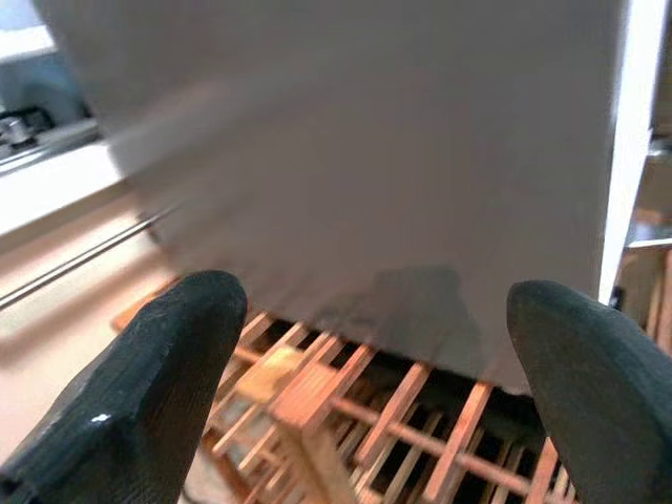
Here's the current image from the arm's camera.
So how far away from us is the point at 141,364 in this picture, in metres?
about 0.061 metres

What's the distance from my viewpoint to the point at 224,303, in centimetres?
about 8.8 centimetres

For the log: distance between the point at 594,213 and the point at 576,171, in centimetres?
about 2.1 centimetres

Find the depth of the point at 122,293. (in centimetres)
about 44.9 centimetres

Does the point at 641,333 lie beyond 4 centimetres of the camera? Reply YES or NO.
YES

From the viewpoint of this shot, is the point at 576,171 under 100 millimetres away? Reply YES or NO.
NO

